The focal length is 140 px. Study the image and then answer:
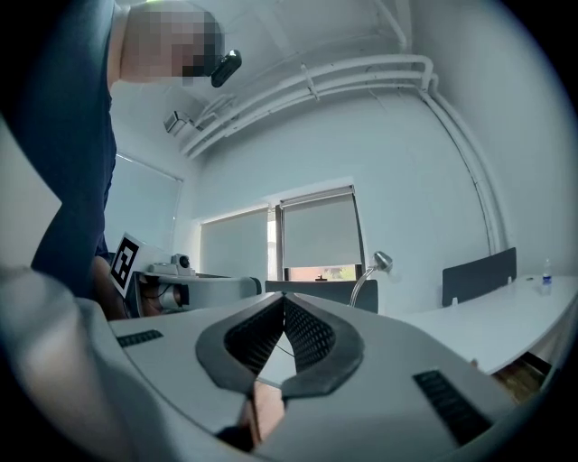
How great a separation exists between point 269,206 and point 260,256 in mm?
541

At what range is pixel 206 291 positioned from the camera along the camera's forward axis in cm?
10.9

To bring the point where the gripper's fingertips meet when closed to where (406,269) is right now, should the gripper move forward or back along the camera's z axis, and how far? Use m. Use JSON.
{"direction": "forward", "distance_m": 0.593}

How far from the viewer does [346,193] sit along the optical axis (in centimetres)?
114.3

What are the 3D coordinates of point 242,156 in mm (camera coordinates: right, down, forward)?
(-587, -941, 1613)

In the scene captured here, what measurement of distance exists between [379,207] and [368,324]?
1.016 meters

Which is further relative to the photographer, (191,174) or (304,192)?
(191,174)

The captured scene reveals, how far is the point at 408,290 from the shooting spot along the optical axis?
665mm

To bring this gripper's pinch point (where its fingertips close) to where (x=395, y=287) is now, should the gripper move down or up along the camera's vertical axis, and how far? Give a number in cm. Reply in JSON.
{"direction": "down", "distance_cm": 32.9}

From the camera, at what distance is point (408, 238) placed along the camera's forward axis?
0.731 meters

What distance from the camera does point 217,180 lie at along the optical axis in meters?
1.735

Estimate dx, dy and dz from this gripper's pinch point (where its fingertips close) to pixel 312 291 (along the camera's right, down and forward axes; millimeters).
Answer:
(174, 380, 764)

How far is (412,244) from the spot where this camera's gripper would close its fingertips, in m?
1.032

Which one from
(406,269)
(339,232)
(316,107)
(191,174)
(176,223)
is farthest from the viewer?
(191,174)

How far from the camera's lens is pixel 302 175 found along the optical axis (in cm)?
117.3

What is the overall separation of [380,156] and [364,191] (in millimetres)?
360

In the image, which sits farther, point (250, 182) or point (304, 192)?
point (250, 182)

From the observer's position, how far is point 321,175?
1095mm

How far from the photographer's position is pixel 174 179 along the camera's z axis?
1614 millimetres

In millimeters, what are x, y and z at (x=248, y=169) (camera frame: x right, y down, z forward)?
(-454, -698, 1496)

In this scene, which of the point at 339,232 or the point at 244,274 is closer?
the point at 339,232

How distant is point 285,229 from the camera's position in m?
1.348

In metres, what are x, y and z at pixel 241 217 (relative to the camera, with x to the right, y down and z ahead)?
(-0.546, -0.137, 1.571)

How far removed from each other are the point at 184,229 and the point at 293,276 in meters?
1.686

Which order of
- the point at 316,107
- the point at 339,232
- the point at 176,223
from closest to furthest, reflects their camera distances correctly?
1. the point at 339,232
2. the point at 316,107
3. the point at 176,223

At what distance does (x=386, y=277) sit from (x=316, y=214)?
2.527 ft

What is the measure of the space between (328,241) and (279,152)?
104.1 centimetres
